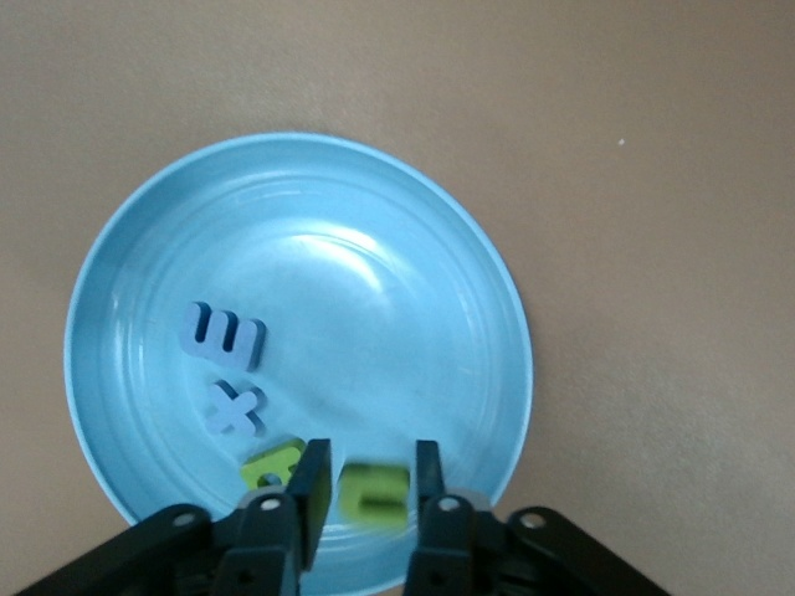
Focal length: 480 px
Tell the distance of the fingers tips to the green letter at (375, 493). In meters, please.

Close to 0.007 meters.

